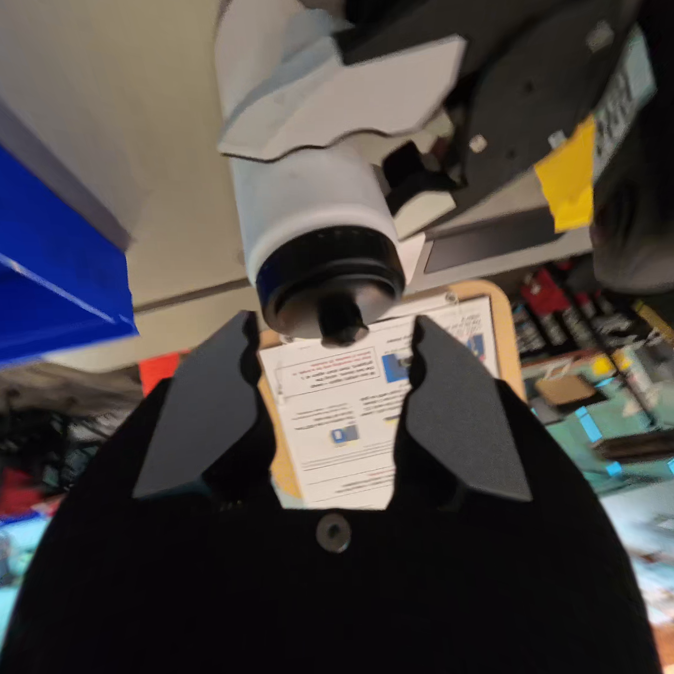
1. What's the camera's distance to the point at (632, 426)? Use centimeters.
473.2 centimetres, roughly.
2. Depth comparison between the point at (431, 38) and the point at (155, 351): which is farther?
The farther one is the point at (155, 351).
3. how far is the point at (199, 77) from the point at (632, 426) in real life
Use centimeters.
That's roughly 698.3 centimetres.
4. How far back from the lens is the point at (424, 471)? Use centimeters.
Somewhere near 6.8 centimetres.
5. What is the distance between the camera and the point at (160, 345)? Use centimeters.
Its depth is about 54.4 centimetres.
